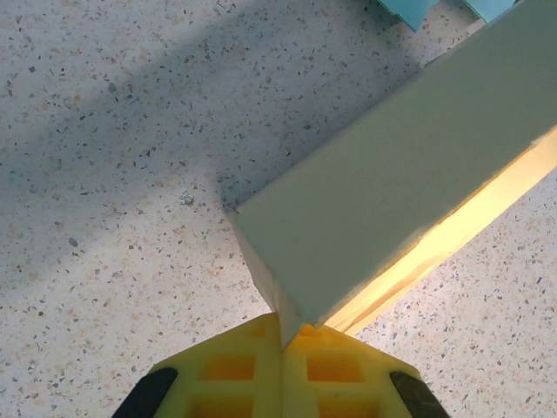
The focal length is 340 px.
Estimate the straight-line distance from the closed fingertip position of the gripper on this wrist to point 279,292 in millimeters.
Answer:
22

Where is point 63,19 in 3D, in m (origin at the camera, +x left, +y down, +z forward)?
(0.112, -0.099, 0.175)

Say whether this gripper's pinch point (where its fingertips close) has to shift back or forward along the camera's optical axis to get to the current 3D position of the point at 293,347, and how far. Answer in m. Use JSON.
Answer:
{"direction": "back", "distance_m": 0.022}

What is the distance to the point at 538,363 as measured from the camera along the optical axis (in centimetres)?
23.9

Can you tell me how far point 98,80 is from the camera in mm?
179

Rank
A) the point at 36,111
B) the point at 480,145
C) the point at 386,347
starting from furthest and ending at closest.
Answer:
the point at 386,347, the point at 36,111, the point at 480,145

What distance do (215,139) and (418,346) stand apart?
184 millimetres

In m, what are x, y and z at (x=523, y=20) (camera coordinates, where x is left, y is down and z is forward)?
(-0.070, -0.053, 0.095)

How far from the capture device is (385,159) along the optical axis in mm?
87

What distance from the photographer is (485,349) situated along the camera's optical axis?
0.23 meters

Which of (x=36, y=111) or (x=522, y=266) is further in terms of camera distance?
(x=522, y=266)

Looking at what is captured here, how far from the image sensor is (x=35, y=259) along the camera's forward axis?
0.18 m

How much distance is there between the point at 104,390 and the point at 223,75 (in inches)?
7.41

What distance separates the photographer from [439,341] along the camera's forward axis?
224mm

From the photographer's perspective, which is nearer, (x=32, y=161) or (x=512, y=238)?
(x=32, y=161)

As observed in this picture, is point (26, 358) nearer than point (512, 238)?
Yes

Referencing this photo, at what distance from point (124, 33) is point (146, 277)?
0.437 ft

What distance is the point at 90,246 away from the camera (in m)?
0.18

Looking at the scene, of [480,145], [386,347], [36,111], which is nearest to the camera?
[480,145]

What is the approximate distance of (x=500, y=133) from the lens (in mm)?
83

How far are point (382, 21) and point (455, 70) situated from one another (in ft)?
0.45

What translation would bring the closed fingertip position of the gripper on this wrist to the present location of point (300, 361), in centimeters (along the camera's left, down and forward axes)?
(-0.3, -0.4, -2.6)

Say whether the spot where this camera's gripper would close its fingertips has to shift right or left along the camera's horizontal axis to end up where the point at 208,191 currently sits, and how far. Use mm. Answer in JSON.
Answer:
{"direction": "left", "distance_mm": 41}

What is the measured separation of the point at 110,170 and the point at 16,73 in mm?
66

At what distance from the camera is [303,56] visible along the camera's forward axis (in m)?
0.20

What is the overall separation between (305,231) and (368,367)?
0.104 feet

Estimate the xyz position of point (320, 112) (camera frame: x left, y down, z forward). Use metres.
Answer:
(-0.025, -0.057, 0.203)
